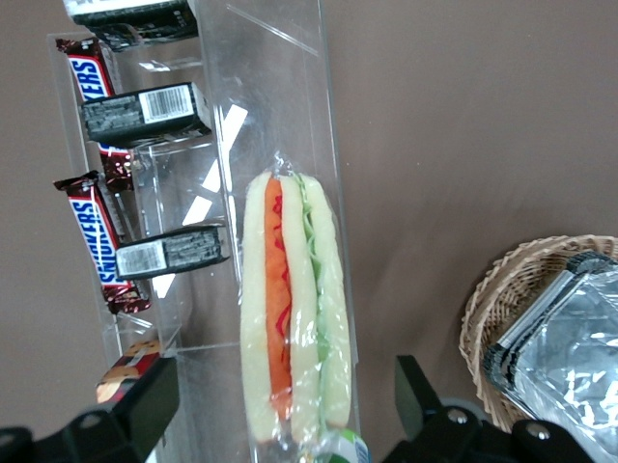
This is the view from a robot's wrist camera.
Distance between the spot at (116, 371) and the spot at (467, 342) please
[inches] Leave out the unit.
13.4
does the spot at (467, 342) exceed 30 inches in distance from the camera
No.
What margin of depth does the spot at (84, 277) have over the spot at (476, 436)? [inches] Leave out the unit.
12.0
